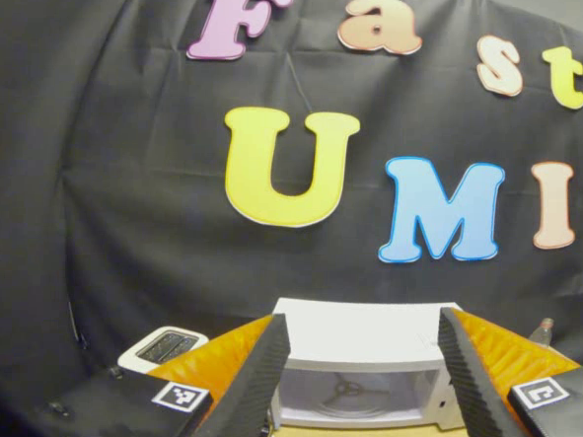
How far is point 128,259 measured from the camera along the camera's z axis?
2.519 ft

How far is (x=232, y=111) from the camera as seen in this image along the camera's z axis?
0.767 metres

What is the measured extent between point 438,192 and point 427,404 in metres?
0.590

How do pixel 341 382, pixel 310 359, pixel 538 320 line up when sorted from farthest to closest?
pixel 538 320, pixel 341 382, pixel 310 359

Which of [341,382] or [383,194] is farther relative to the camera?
[383,194]

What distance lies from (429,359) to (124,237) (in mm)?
761

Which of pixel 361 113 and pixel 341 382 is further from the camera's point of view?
pixel 361 113

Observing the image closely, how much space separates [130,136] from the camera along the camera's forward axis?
76.3 cm

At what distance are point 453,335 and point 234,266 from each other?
2.239ft

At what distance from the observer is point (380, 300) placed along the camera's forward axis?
2.512 ft

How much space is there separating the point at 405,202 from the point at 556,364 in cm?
72.0

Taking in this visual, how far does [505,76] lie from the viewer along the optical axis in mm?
715

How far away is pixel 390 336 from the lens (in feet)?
1.699

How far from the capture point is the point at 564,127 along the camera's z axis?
71.0 centimetres

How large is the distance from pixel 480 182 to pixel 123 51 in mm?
1171

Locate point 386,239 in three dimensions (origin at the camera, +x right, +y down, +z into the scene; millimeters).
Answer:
(234, 63, 764)

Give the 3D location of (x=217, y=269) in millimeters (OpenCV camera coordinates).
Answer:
(-187, 147, 768)

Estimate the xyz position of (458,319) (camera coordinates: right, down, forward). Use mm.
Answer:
(79, 61, 136)

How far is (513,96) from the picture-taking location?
2.367ft

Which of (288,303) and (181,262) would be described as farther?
(181,262)

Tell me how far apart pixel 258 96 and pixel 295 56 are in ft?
0.545

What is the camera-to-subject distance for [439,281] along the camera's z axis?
75.9cm

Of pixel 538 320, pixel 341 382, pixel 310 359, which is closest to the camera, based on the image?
pixel 310 359
